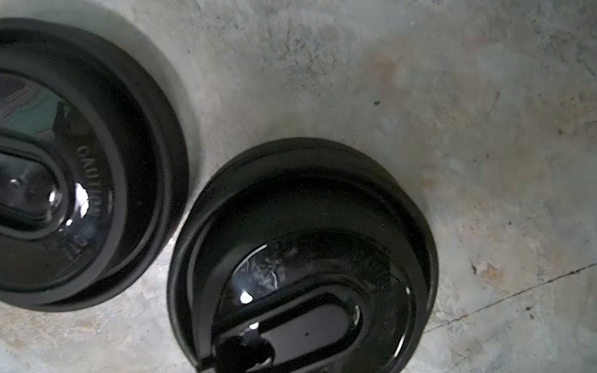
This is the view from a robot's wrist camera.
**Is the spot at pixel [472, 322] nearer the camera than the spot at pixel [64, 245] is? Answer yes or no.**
no

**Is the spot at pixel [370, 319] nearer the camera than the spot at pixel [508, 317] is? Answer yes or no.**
yes

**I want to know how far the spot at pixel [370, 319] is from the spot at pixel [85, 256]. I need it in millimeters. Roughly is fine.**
88

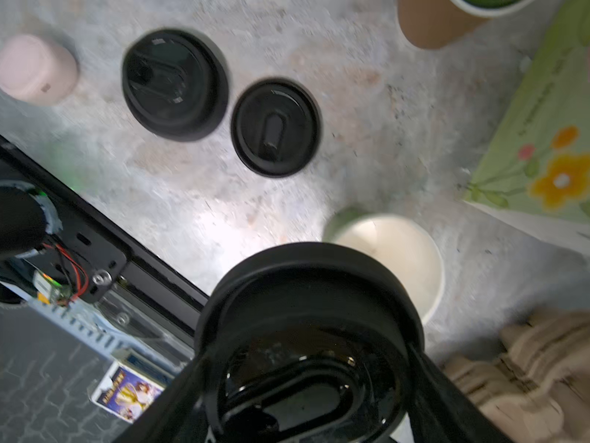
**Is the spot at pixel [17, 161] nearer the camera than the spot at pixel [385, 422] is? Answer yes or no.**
no

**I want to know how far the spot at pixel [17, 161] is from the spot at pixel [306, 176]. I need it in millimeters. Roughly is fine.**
286

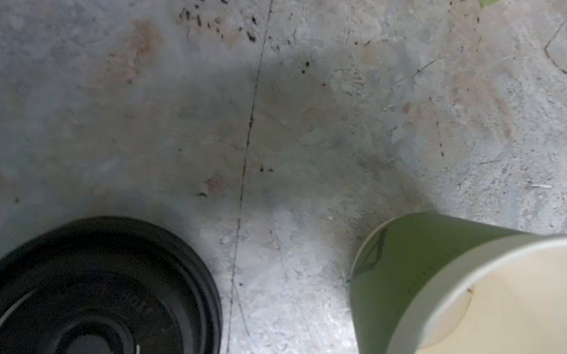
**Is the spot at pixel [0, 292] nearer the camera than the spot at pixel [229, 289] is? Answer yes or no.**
yes

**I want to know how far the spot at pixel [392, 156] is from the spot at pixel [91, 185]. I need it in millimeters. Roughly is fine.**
128

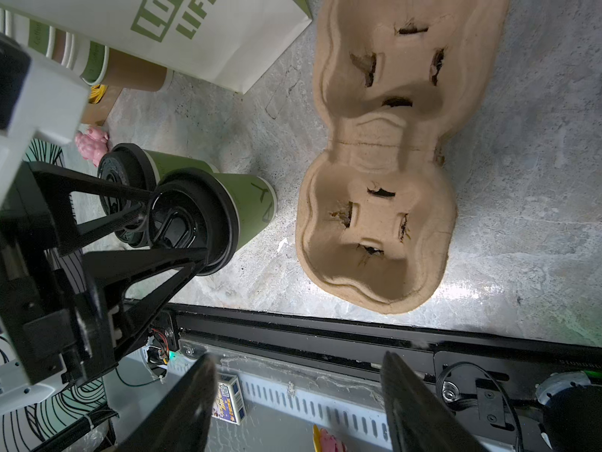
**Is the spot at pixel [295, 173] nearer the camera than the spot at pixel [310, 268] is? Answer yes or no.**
no

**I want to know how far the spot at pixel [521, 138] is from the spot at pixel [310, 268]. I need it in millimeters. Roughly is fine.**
179

